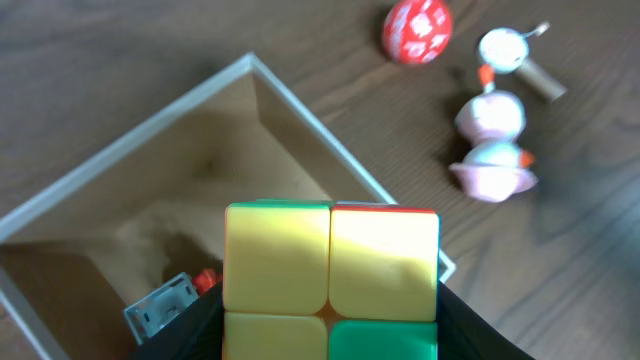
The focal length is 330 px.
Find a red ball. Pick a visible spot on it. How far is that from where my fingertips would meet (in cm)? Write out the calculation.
Where the fingertips would meet: pixel (319, 295), depth ≈ 9.5 cm
Red ball: pixel (418, 23), depth ≈ 28.3 cm
Forward = object depth − fingertip depth = 28.3 − 9.5 = 18.8 cm
Right of the fingertips ≈ 8.5 cm
Down from the fingertips ≈ -17.2 cm
Straight-line distance = √(forward² + right² + down²) = √(18.8² + 8.5² + (-17.2)²) = 26.9 cm
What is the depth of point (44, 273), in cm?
18.9
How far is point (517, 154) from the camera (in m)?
0.267
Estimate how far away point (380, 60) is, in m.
0.338
